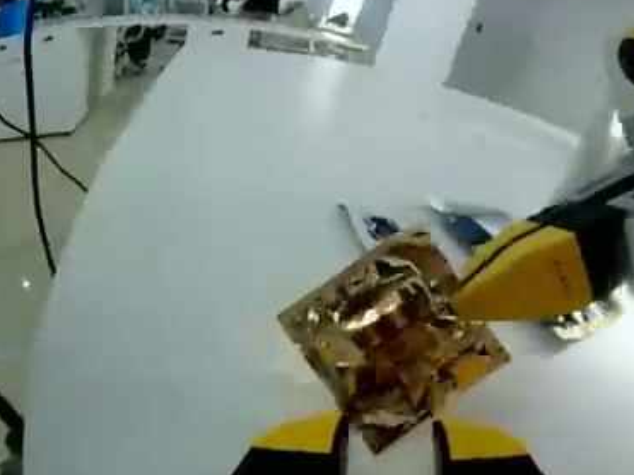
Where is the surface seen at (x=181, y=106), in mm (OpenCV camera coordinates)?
(-167, -154, 393)

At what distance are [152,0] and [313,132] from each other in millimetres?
4060

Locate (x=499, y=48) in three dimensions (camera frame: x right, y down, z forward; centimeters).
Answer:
(152.4, -172.2, 259.7)

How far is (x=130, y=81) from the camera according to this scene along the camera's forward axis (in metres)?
3.091

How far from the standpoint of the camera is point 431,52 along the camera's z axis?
2.524 metres

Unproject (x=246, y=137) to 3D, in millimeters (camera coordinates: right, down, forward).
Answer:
(-70, -95, 337)

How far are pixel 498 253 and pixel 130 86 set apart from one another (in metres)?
3.701

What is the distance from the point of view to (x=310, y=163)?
312 mm

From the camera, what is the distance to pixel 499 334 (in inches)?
6.81

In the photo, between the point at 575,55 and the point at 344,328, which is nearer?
the point at 344,328

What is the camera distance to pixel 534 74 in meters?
2.316

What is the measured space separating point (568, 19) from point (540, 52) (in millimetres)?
386

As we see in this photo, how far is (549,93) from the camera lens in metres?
2.209

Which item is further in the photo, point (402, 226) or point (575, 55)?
point (575, 55)

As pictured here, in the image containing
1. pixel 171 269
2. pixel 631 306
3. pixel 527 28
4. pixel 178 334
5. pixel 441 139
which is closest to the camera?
pixel 178 334

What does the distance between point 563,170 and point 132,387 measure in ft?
2.355

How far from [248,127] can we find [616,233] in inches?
13.46

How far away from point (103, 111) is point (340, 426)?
3.015 metres

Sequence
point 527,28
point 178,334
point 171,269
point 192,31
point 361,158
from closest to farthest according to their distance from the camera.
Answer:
point 178,334
point 171,269
point 361,158
point 192,31
point 527,28

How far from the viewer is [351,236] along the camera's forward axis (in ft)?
0.748

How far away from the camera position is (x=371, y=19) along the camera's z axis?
8.308ft

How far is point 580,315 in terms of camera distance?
0.195 meters

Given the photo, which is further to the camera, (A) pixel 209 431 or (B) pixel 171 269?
(B) pixel 171 269
